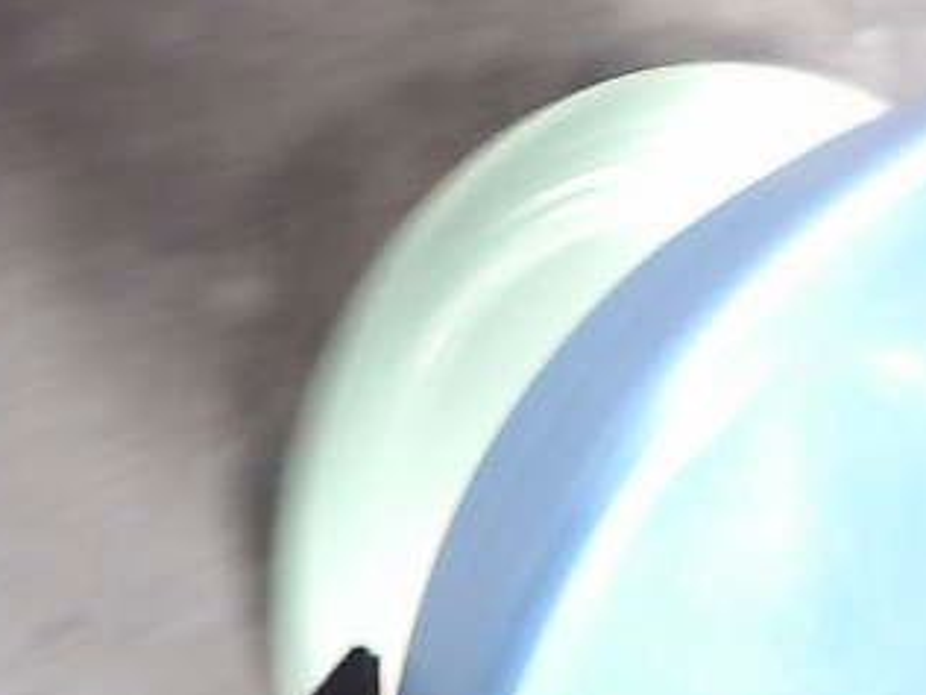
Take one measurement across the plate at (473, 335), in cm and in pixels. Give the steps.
Physical size ≈ 15.0 cm
Opposite edges: (269, 636), (724, 62)
Size in pixels = √((724 - 269)² + (636 - 62)²) = 732 px
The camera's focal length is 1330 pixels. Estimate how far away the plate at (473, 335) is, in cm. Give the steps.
Depth = focal length · physical size / size in pixels = 1330 · 15.0 / 732 = 27.3 cm
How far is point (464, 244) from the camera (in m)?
0.260
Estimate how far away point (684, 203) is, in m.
0.293
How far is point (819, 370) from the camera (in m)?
0.157
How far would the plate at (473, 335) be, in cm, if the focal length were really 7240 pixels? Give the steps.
Depth = focal length · physical size / size in pixels = 7240 · 15.0 / 732 = 148.4 cm
